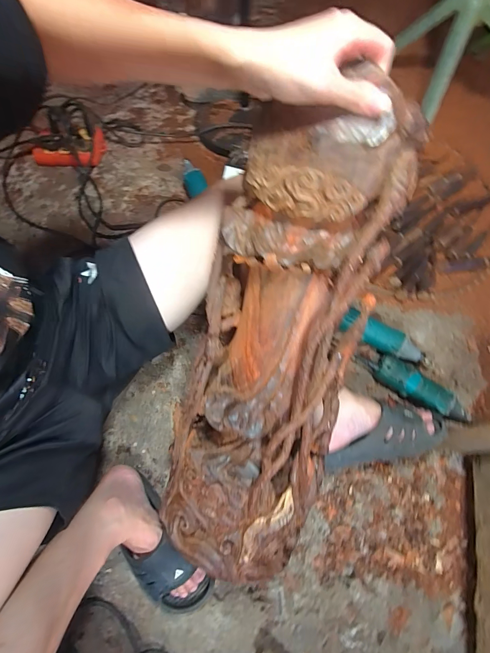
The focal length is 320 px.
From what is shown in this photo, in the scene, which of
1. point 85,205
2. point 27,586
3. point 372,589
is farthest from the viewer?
point 85,205

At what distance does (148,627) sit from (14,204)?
956 mm

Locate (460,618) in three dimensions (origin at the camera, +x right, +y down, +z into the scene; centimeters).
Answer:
(35.8, 48.5, 54.0)

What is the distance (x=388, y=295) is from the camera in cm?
73.6

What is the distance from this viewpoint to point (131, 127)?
0.93 m

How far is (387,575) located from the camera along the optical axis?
562 millimetres

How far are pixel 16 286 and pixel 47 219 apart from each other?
0.61 meters

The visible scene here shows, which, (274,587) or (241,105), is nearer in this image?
(274,587)

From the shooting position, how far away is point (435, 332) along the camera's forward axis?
721 mm

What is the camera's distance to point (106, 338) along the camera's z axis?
1.567 ft

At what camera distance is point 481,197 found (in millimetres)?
847

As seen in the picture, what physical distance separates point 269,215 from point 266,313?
108 mm

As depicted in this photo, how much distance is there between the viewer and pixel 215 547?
0.42 metres

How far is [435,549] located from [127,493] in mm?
542

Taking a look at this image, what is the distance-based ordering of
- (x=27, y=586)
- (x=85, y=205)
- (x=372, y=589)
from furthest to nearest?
(x=85, y=205)
(x=372, y=589)
(x=27, y=586)

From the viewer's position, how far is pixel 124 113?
947 mm

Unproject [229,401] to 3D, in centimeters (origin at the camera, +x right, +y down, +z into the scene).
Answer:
(-1.9, 9.3, 40.0)

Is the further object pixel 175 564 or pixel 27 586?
pixel 175 564

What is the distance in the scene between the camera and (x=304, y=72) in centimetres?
26.8

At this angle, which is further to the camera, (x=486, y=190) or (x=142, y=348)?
(x=486, y=190)

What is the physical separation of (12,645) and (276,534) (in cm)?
27.2

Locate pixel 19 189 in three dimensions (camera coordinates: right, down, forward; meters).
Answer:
(-0.588, -0.357, 0.847)

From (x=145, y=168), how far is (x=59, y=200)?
236mm
